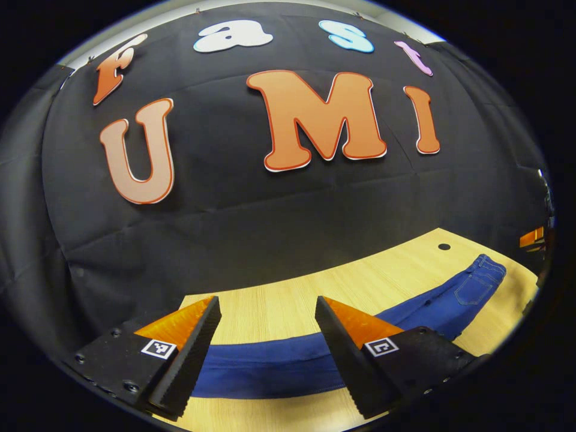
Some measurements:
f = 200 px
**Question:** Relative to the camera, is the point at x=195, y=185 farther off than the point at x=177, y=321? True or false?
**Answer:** True.

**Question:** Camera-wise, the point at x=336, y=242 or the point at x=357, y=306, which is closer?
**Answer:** The point at x=357, y=306.

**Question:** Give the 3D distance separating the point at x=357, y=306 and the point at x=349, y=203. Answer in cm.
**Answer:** 35.2 cm.

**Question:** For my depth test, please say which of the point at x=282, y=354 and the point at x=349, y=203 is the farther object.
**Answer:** The point at x=349, y=203.

